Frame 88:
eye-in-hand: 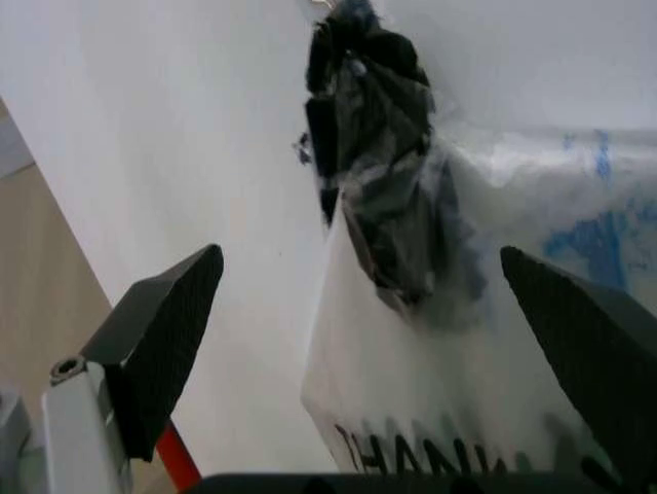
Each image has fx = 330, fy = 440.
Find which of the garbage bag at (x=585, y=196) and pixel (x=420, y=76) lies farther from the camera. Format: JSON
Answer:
{"result": "pixel (x=420, y=76)"}
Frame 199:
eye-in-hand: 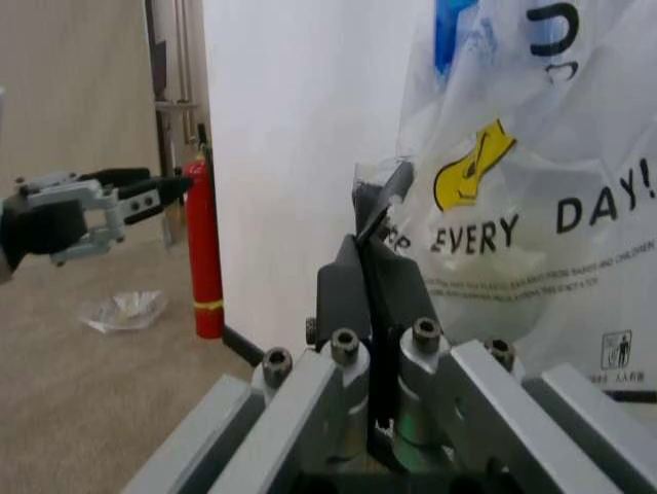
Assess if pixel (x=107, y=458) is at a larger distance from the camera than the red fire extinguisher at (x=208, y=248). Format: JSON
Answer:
{"result": false}
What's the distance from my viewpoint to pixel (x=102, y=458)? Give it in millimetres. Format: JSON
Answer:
{"result_mm": 680}
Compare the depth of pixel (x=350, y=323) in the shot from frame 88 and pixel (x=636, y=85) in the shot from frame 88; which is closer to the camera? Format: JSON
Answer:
{"result": "pixel (x=636, y=85) in the shot from frame 88"}
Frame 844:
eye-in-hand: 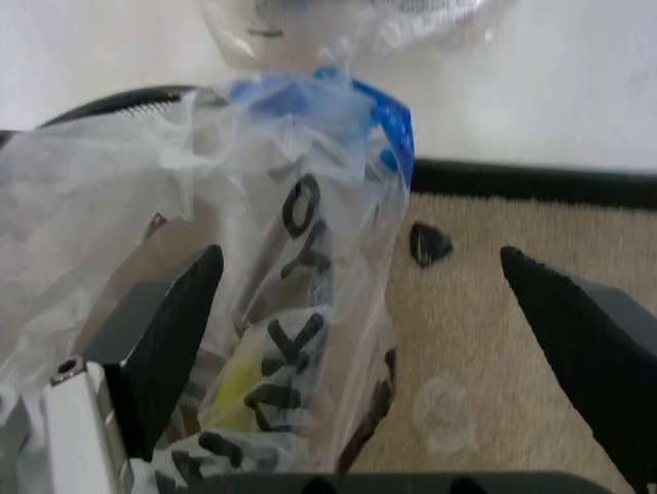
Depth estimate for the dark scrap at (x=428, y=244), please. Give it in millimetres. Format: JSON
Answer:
{"result_mm": 467}
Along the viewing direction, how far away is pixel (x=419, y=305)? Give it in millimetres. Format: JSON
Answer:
{"result_mm": 429}
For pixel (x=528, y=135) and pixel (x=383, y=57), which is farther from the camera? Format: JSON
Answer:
{"result": "pixel (x=528, y=135)"}
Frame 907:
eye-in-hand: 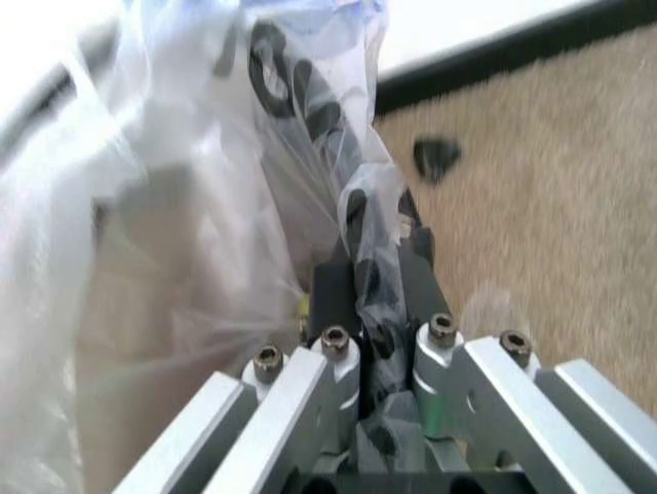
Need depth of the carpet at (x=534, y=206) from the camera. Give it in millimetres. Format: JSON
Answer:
{"result_mm": 375}
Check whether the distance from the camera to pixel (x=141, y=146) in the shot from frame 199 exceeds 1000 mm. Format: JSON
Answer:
{"result": true}
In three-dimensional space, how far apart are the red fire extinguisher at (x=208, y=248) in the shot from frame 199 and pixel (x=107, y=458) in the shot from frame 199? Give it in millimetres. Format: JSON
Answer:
{"result_mm": 491}
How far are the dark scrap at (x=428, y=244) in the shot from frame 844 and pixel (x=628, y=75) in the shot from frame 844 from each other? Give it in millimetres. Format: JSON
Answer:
{"result_mm": 258}
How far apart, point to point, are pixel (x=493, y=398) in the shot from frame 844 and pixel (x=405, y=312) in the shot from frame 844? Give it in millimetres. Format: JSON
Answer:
{"result_mm": 121}
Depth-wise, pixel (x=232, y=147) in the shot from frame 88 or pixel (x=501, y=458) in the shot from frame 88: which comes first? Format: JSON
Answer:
{"result": "pixel (x=501, y=458) in the shot from frame 88"}
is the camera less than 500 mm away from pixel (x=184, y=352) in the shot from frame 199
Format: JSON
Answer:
{"result": false}
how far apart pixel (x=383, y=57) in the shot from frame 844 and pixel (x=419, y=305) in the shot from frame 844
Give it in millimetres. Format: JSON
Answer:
{"result_mm": 227}
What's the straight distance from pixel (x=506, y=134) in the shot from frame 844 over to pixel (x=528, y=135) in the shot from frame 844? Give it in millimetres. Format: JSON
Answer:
{"result_mm": 26}
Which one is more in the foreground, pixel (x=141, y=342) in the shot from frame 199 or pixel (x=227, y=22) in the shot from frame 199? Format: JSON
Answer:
{"result": "pixel (x=227, y=22) in the shot from frame 199"}
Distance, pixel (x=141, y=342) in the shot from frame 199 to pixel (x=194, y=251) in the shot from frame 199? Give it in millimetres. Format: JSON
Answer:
{"result_mm": 285}
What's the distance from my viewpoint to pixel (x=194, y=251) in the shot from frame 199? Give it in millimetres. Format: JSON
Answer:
{"result_mm": 1051}
